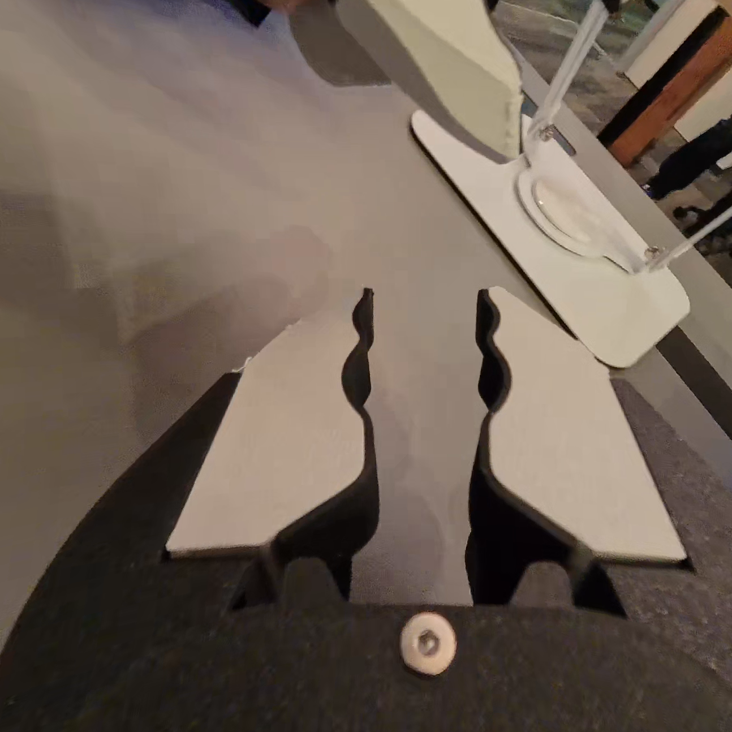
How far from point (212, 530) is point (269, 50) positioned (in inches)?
12.08

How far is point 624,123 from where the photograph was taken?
155.0 cm

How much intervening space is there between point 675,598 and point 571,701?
21 millimetres

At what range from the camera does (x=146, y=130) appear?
8.41 inches

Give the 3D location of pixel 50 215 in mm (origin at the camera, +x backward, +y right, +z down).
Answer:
(-179, -112, -56)

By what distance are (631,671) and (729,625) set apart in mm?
17

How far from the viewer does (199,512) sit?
0.07 meters

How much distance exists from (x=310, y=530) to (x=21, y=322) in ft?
0.46

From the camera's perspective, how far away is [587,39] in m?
0.27

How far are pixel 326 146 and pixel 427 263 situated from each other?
9.1 cm

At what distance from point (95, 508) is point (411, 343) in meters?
0.15

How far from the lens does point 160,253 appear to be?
0.19 metres

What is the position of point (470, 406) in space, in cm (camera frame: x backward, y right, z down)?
(-20.7, 5.0, 1.7)

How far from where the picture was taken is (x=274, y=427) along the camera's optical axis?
0.08m

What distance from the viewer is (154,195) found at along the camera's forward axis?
0.20 m

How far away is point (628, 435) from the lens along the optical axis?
0.07m

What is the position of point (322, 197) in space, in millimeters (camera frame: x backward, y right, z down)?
(-236, -21, -90)

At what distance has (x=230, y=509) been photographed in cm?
7.2
